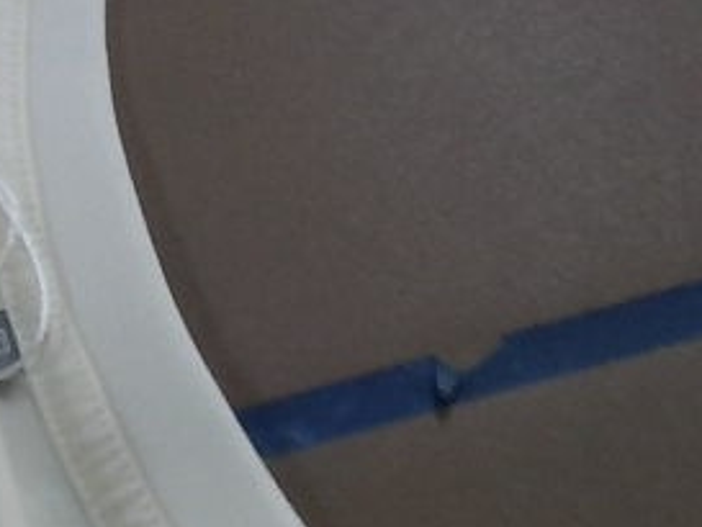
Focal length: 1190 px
Along the camera's viewing axis, the point at (129, 152) is 9 in out.
The direct distance between the point at (600, 206) and the point at (155, 332) works out to 3 in.
Measured from the camera, the point at (294, 266) is 8 in away.
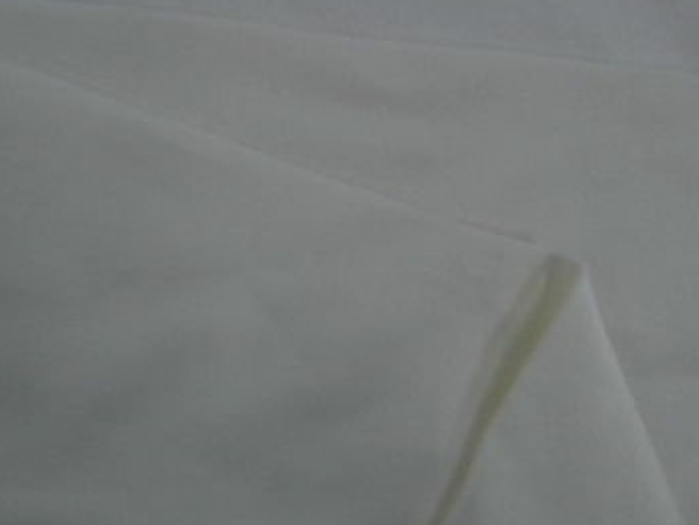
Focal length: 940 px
Along the camera's viewing axis, the point at (7, 481) is 6 in out.
The direct distance between the point at (558, 280) and the point at (213, 341) works out to 3 in.
Measured from the camera, the point at (477, 191) is 8 in away.
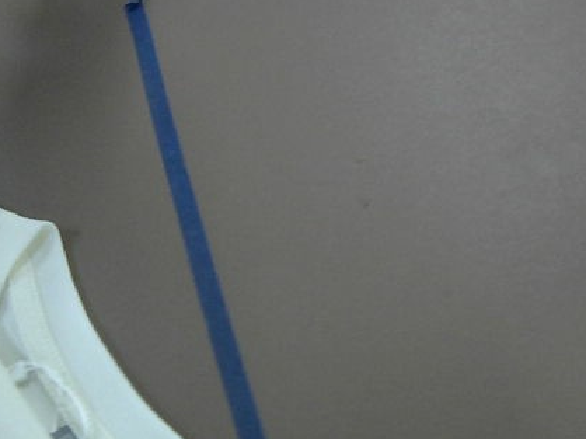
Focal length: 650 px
Along the camera's viewing axis, the point at (492, 84) is 11 in out.
The direct distance between the point at (373, 68) and the point at (128, 300) works out to 6 in.
Measured from the camera, the point at (446, 264) is 10 in away.
